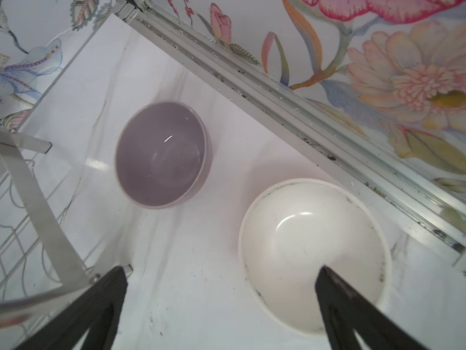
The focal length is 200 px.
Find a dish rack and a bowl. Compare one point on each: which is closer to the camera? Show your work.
Dish rack: pixel (17, 271), depth ≈ 31.0 cm
Bowl: pixel (308, 226), depth ≈ 20.1 cm
Depths: 20.1 < 31.0
Closer: bowl
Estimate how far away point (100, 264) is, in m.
0.275
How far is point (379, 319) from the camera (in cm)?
6.2
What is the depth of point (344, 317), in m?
0.076
